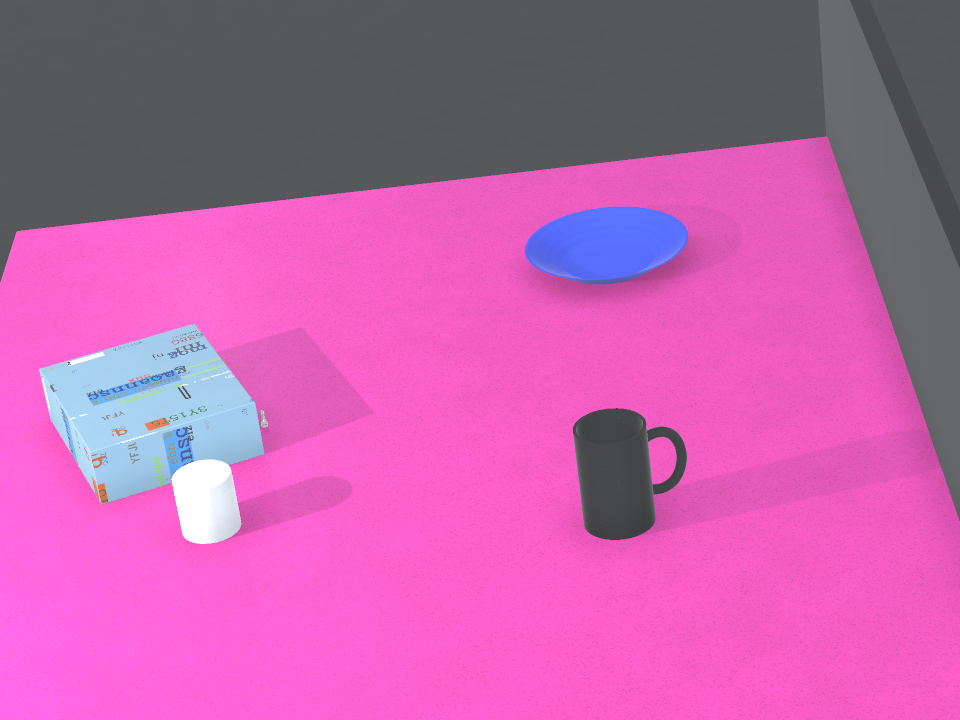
Query: Which sits further from the lens, the mug seen at 620,472 or the plate seen at 606,244?
Result: plate
Query: Looking at this photo, what's the depth of the box seen at 150,411 (meters)? Digits only.
Result: 2.62
Query: Report the depth value at the cylinder seen at 206,501. Use meters. Digits only.
Result: 2.48
